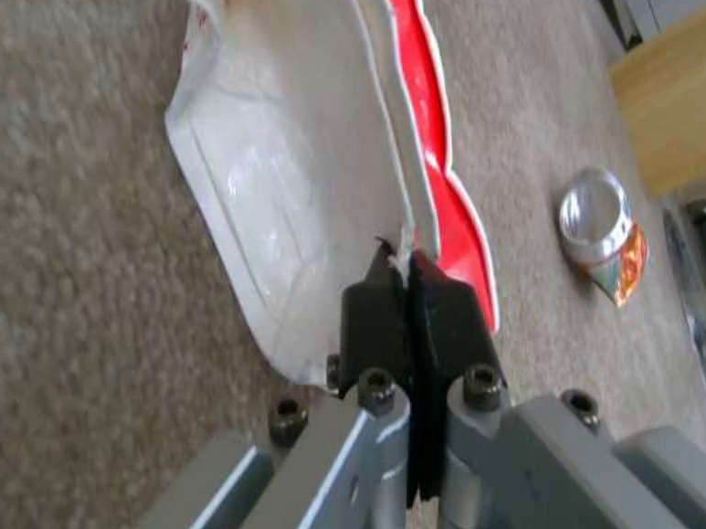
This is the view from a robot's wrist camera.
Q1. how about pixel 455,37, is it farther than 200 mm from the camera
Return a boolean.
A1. true

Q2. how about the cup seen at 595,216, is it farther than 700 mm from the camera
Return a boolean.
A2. false

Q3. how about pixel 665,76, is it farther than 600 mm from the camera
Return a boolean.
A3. true

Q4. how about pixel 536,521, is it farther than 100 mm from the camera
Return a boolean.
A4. false

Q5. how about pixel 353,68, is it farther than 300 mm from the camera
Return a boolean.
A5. false

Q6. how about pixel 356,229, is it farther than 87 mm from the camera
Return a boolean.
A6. true

